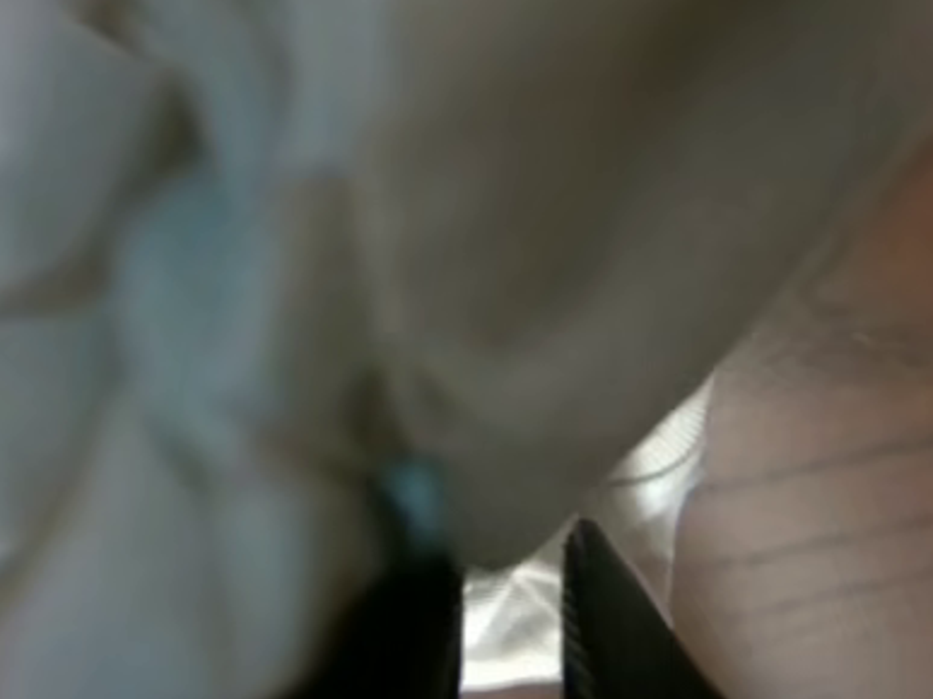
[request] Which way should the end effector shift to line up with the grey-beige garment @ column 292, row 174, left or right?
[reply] left
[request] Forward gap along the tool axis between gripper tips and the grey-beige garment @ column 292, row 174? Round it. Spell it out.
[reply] three centimetres
